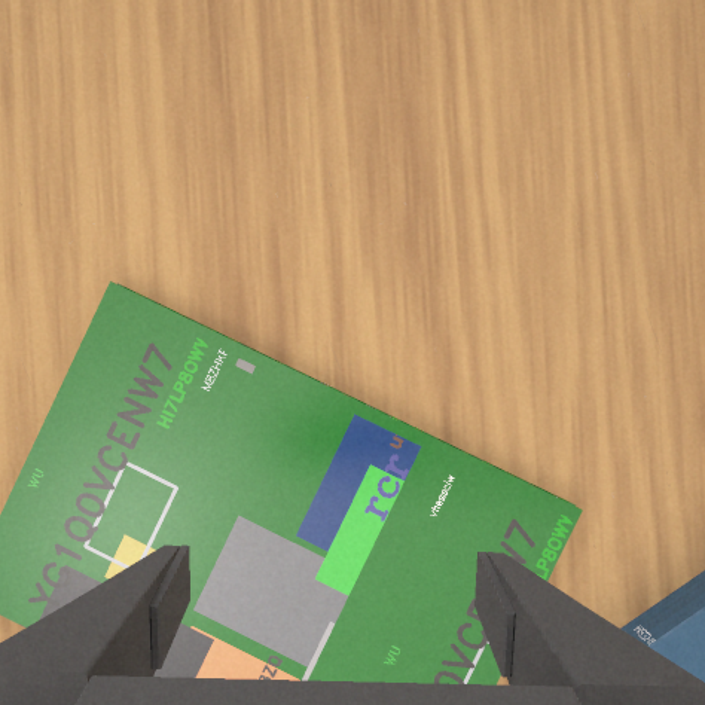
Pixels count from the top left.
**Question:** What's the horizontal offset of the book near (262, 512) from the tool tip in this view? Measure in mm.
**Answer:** Probably 34 mm left.

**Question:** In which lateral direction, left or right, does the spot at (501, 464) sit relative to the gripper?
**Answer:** Right for the spot at (501, 464).

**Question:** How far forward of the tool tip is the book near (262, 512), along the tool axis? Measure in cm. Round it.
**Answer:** 13 cm ahead.

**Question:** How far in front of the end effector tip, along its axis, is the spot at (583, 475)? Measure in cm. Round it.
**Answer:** Roughly 14 cm ahead of the tips.

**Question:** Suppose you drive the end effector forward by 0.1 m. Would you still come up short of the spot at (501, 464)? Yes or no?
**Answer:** Yes.

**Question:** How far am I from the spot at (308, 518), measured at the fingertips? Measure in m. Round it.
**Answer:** Something like 0.14 m.

